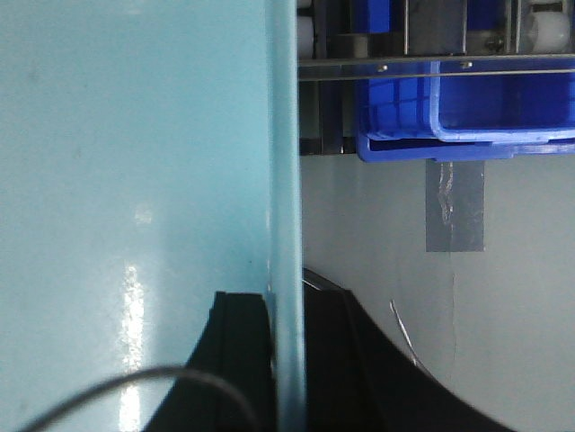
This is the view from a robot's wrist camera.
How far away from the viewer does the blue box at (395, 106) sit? 0.676 m
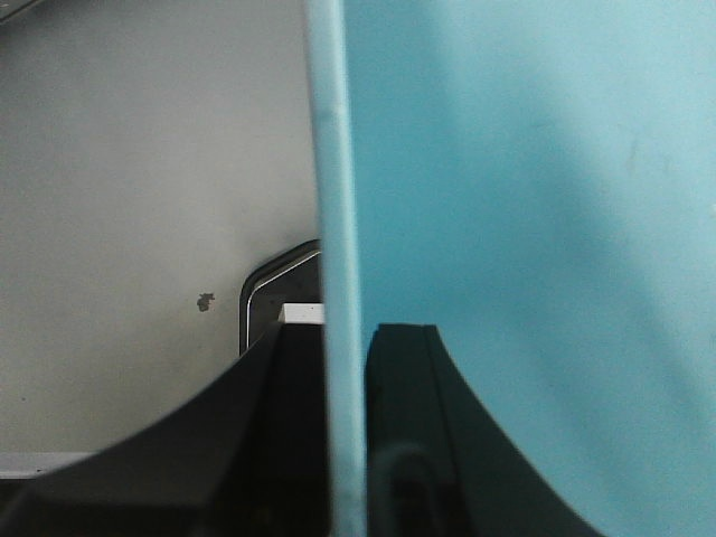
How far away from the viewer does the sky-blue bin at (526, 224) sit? 0.174 m
